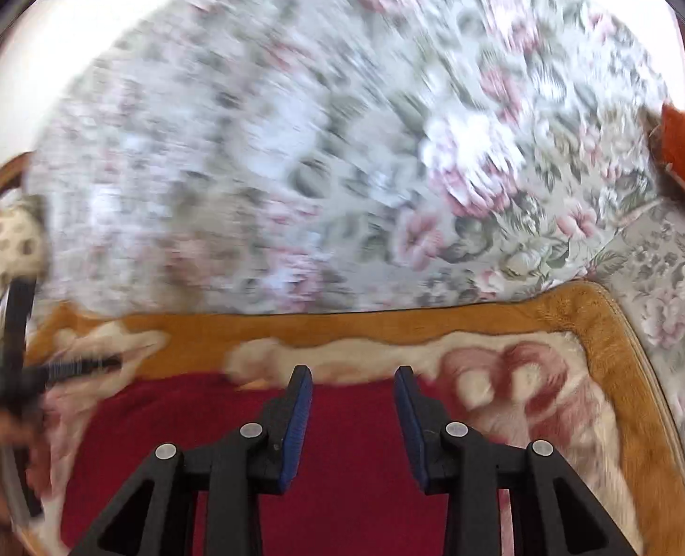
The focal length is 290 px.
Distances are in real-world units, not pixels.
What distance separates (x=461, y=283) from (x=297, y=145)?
0.247 meters

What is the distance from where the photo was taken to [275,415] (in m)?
0.081

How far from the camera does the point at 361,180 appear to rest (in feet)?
1.005

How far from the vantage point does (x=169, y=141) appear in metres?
0.336

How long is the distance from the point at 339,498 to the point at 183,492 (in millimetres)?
150

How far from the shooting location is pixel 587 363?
202mm

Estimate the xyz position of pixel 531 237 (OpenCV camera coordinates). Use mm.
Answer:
(210, -49, 275)

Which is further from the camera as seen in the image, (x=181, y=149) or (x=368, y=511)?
(x=181, y=149)

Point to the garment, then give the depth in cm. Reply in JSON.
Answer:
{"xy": [350, 476], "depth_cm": 17.2}

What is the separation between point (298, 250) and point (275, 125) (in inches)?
6.23

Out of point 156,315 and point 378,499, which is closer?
point 378,499

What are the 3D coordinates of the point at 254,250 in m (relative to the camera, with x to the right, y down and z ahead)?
(-0.106, -0.034, 0.342)

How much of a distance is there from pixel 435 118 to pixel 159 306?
1.546ft

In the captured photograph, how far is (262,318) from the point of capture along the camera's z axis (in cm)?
36.6

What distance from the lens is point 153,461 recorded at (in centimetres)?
5.4

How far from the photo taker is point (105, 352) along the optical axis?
1.125 ft

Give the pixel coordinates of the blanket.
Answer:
(619, 358)

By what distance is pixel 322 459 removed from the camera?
0.185 m

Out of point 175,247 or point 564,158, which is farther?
point 175,247
